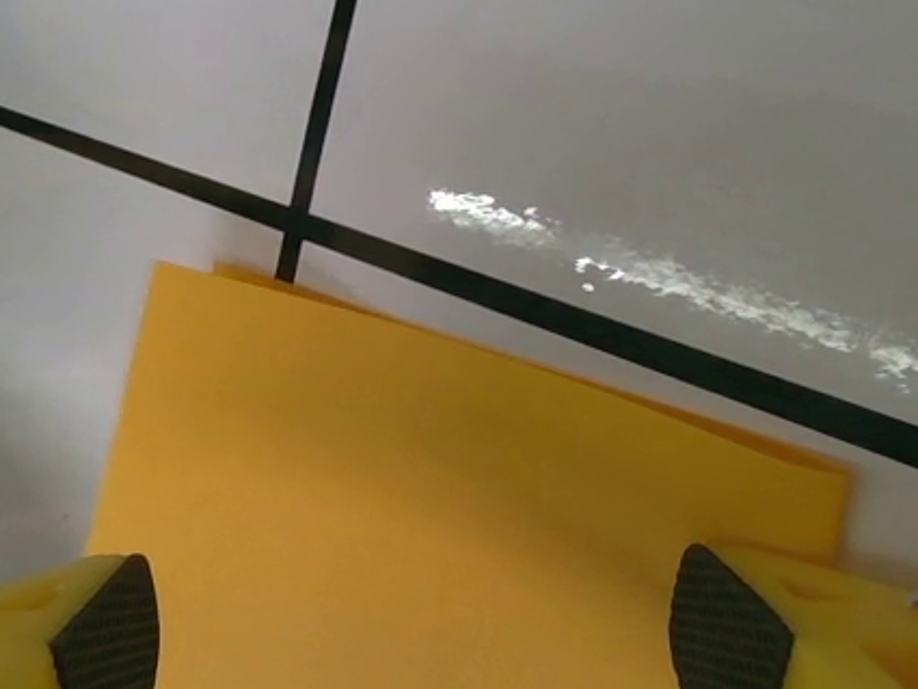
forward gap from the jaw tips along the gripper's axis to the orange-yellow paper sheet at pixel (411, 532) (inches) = 0.7
